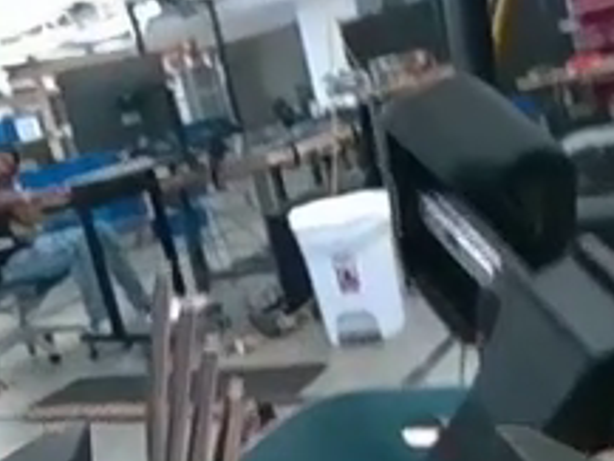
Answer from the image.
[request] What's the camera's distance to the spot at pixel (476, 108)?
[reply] about 21.4 centimetres
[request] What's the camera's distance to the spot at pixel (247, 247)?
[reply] about 543.7 centimetres
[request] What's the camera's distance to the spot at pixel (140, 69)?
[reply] about 455.8 centimetres
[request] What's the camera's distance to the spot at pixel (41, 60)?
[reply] about 550.6 centimetres
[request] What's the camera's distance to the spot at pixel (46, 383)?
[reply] about 445.0 centimetres
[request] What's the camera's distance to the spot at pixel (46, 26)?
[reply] about 547.1 centimetres
